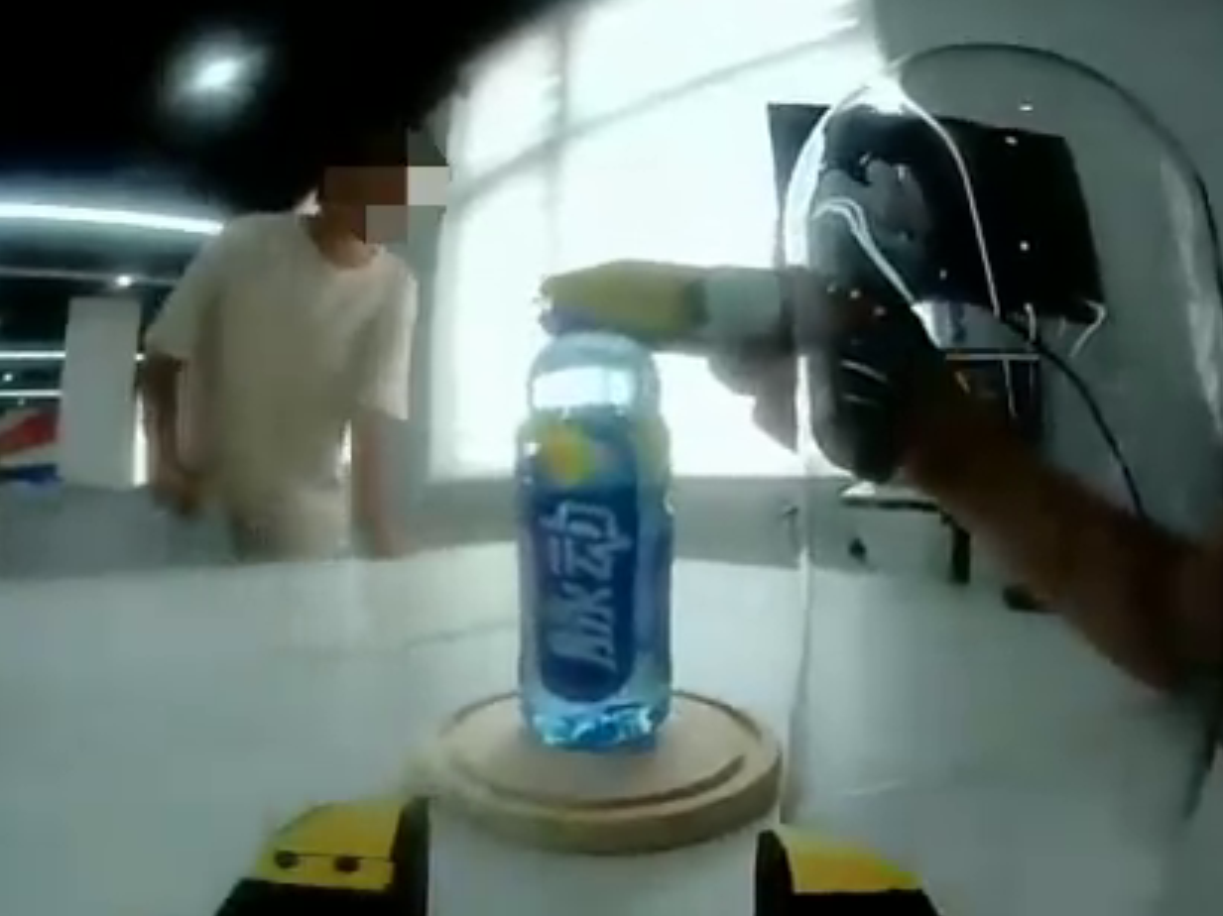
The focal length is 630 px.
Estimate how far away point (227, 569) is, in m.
0.97
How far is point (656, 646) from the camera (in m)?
0.28
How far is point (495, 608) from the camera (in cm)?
71.8
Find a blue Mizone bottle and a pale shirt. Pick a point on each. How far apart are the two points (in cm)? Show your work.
Blue Mizone bottle: pixel (593, 444), depth: about 25.7 cm
Pale shirt: pixel (287, 340), depth: about 101.6 cm
Difference across the image: about 67.0 cm
Depth difference = 101.6 - 25.7 = 75.9 cm
Total distance = sqrt(difference across the image^2 + depth difference^2) = sqrt(67.0^2 + 75.9^2) = 101.2 cm
